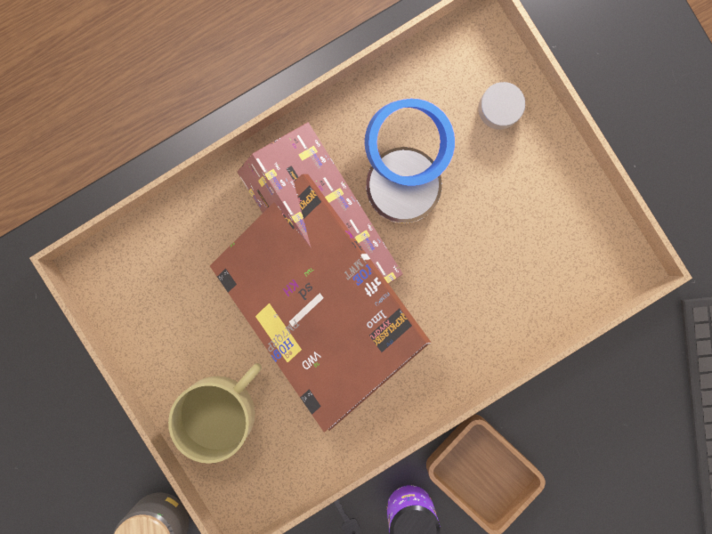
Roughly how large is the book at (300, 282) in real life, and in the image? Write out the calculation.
Actual size ~ 23.0 cm
Opposite edges: (255, 220), (378, 387)
Size in pixels = sqrt((378 - 255)**2 + (387 - 220)**2) = 207 px
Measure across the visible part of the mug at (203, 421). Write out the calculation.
Actual size ~ 9.6 cm
Opposite edges: (169, 432), (254, 407)
Size in pixels = sqrt((254 - 169)**2 + (432 - 407)**2) = 89 px
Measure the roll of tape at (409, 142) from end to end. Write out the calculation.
Actual size ~ 9.7 cm
Opposite edges: (364, 142), (454, 142)
Size in pixels = 454 - 364 = 90 px
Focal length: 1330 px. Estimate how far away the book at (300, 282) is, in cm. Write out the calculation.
Distance from the camera = focal length * actual size / size in pixels = 1330 * 23.0 / 207 = 147.8 cm
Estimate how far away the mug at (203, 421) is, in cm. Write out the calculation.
Distance from the camera = focal length * actual size / size in pixels = 1330 * 9.6 / 89 = 143.5 cm
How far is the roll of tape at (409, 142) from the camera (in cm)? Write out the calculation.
Distance from the camera = focal length * actual size / size in pixels = 1330 * 9.7 / 90 = 143.3 cm
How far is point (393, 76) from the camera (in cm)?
151.8
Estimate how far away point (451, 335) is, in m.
1.518
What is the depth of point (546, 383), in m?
1.521
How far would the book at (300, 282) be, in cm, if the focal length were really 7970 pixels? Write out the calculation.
Distance from the camera = focal length * actual size / size in pixels = 7970 * 23.0 / 207 = 885.6 cm
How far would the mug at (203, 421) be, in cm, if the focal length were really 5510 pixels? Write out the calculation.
Distance from the camera = focal length * actual size / size in pixels = 5510 * 9.6 / 89 = 594.3 cm
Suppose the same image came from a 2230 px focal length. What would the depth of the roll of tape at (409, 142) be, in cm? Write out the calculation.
Distance from the camera = focal length * actual size / size in pixels = 2230 * 9.7 / 90 = 240.3 cm
